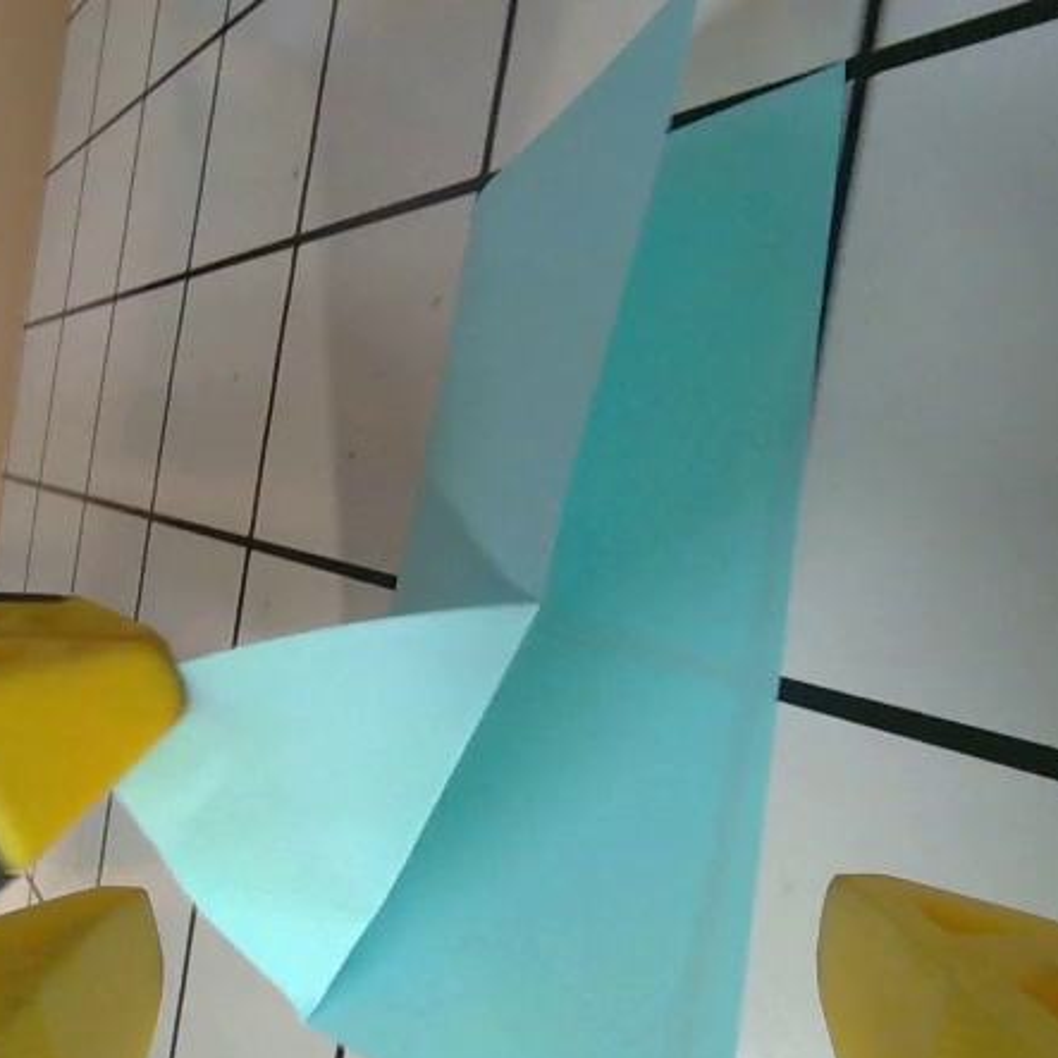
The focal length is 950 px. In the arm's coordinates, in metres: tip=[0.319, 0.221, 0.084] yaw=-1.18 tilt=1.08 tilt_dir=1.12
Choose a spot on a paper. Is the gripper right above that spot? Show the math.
Paper: at (657, 720)
Spot straight below the gripper: (868, 893)
Offset right in the image: about -0.036 m
Offset up in the image: about 0.029 m
Image right, in the arm's axes = (cos(yaw), sin(yaw)) = (cos(-1.18), sin(-1.18)) = (0.381, -0.925)
Image up, in the arm's axes = (-sin(yaw), cos(yaw)) = (0.925, 0.381)
Move = offset right * image right + offset up * image up = -0.036 * (0.381, -0.925) + 0.029 * (0.925, 0.381) = (0.013, 0.044) m
New position = tip + move = (0.319, 0.221) + (0.013, 0.044) = (0.332, 0.265) m
Distance to move = sqrt(0.013^2 + 0.044^2) = 0.046 m
Lined up (within 0.02 m)? 0.046 >= 0.02, so no
